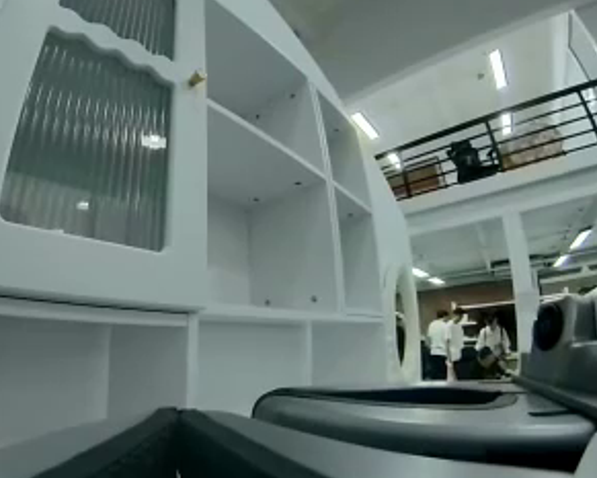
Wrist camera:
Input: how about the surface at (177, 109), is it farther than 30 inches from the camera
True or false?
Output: false
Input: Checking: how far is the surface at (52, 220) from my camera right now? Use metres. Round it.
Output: 0.21 metres
